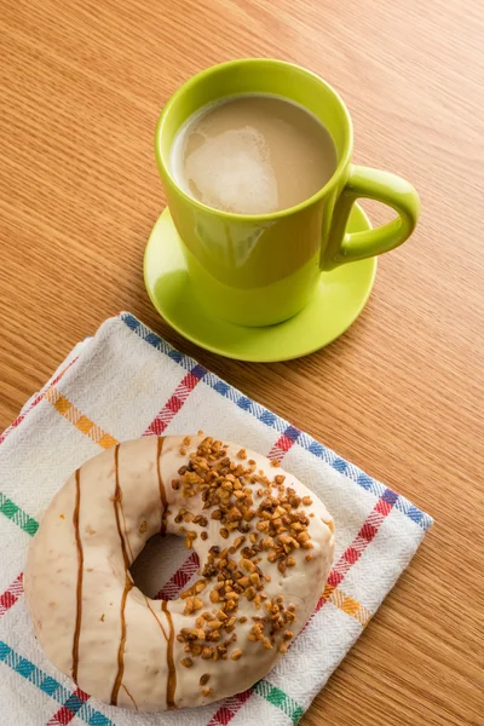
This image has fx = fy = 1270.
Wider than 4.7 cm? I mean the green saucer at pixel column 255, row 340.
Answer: Yes
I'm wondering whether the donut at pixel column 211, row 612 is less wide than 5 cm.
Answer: No
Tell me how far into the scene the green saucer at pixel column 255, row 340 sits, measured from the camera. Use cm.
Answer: Approximately 50.4 cm.
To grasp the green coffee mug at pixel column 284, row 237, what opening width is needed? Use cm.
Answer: Just about 8.8 cm.
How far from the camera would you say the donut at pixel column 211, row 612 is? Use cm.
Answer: Its depth is about 44.8 cm.
